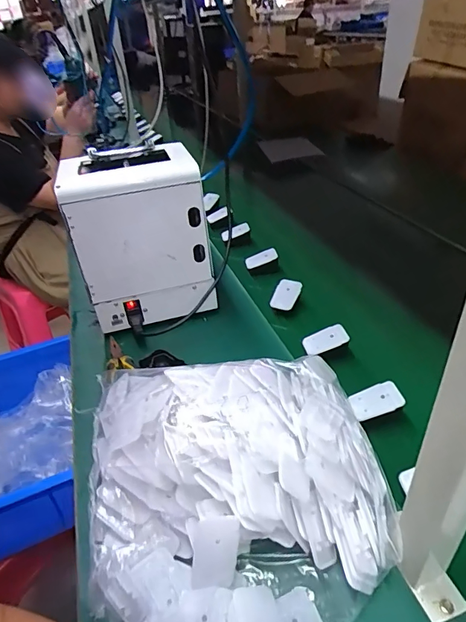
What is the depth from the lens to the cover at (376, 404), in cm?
56.1
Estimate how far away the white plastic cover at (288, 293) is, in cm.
78.2
